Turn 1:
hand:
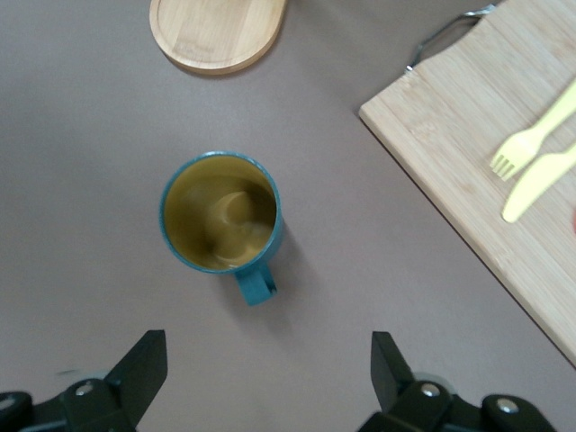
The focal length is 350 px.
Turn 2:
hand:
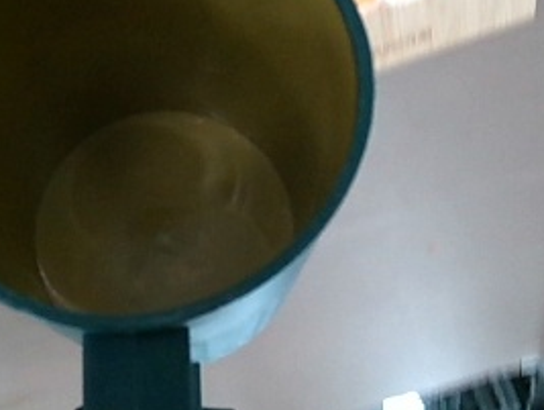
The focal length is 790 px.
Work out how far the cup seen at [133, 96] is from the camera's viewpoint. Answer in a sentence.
In this image, the depth of the cup seen at [133, 96] is roughly 212 mm.
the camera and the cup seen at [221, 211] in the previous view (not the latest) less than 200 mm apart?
No
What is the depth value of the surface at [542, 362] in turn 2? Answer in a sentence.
Seen from the camera, the surface at [542, 362] in turn 2 lies at a depth of 1581 mm.
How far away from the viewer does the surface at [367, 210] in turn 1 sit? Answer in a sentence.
Relative to the camera, the surface at [367, 210] in turn 1 sits at a depth of 327 mm.
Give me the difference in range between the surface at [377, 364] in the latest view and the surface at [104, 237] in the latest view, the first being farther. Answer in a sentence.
The surface at [377, 364] in the latest view is more remote from the camera than the surface at [104, 237] in the latest view by 1132 mm.
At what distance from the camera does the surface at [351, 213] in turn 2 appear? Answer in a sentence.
The distance between the lens and the surface at [351, 213] in turn 2 is 882 mm.
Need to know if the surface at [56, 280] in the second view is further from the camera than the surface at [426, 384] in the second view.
No
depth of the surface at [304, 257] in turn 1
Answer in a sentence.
The surface at [304, 257] in turn 1 appears at a camera distance of 322 mm.
